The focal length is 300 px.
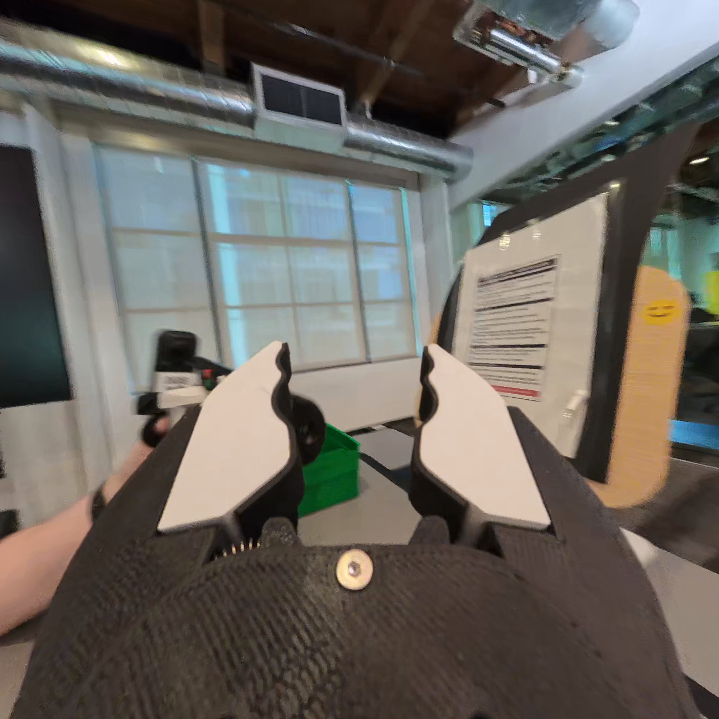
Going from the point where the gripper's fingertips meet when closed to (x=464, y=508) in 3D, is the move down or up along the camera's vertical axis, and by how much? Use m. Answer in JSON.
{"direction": "down", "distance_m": 0.038}

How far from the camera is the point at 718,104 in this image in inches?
105.95

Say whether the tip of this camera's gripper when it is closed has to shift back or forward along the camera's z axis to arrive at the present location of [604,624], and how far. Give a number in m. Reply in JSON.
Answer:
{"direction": "back", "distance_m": 0.098}

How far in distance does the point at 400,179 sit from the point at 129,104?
2.603 metres

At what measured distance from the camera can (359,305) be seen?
11.335ft

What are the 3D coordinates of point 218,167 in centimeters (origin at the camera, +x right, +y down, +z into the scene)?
(-132.2, -179.5, 282.1)

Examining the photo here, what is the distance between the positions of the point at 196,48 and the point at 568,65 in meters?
2.746

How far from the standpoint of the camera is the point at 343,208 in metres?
3.369

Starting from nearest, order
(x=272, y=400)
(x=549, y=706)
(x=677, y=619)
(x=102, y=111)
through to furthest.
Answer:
(x=549, y=706) → (x=272, y=400) → (x=677, y=619) → (x=102, y=111)

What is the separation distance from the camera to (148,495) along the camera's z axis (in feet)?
0.215

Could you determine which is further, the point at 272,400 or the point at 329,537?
the point at 329,537

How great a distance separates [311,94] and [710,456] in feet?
12.316

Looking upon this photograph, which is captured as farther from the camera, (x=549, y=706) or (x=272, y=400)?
(x=272, y=400)

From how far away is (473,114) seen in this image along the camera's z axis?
3069 mm

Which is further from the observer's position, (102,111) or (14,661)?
(102,111)

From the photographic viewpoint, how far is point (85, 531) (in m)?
0.358

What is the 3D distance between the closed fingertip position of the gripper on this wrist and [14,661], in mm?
513

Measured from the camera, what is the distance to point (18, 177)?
1128mm

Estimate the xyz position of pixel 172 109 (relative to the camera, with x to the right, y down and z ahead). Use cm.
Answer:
(-126.8, -168.9, 204.1)

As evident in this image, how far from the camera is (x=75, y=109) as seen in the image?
2.291m

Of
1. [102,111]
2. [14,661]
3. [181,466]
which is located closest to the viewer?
[181,466]

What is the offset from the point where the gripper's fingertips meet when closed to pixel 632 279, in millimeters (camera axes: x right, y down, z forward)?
(265, -71, 146)

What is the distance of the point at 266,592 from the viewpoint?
47 millimetres

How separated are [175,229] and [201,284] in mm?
512

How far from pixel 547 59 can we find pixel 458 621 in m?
3.089

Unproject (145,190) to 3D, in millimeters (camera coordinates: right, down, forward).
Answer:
(-1836, -1454, 2588)

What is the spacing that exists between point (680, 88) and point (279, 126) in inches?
122.02
